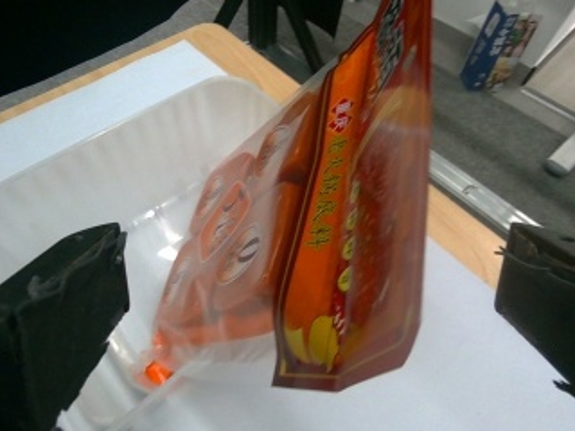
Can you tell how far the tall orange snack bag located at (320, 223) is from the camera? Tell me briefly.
The tall orange snack bag located at (320, 223) sits 15.7 cm from the camera.
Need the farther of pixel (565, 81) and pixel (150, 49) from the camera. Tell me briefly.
Of pixel (565, 81) and pixel (150, 49), the more remote from the camera is pixel (565, 81).
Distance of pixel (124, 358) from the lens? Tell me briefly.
Pixel (124, 358) is at a depth of 26.1 cm.
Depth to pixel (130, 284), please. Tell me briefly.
Pixel (130, 284) sits 28.9 cm from the camera.
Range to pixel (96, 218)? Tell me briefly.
In camera coordinates, pixel (96, 218) has a depth of 28.3 cm.
